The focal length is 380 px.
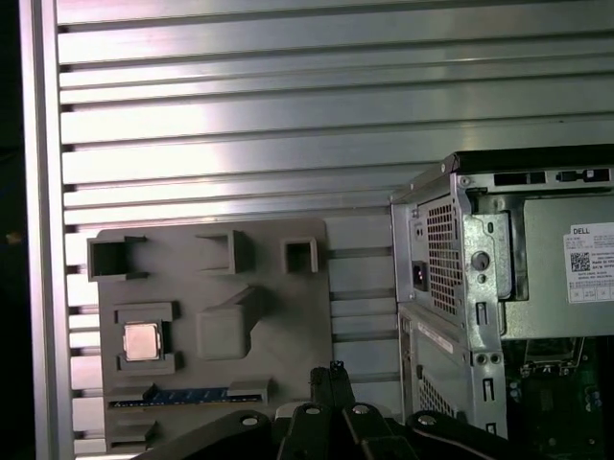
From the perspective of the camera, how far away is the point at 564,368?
33.8 cm

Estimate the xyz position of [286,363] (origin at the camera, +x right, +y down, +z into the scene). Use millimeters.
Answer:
(-20, 121, 355)

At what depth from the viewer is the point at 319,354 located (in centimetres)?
35.6

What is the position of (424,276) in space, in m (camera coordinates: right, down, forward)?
(0.095, 0.034, 0.307)

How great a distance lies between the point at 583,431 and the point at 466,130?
295 millimetres

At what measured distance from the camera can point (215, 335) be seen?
217 millimetres

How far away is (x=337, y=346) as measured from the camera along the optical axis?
360 millimetres

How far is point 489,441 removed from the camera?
95 millimetres

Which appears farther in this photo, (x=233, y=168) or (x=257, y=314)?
(x=233, y=168)

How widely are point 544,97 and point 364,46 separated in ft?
0.601

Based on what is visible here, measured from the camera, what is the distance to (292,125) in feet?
1.208

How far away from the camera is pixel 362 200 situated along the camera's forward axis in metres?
0.365

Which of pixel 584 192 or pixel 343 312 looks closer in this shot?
pixel 584 192

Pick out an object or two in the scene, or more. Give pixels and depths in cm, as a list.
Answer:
- blue-edged strip (187, 396): 34.1 cm

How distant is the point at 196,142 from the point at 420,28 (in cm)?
24.7

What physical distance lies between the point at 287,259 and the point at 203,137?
14.8 cm

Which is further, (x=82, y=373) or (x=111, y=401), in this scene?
(x=82, y=373)

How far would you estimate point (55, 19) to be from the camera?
1.233 feet
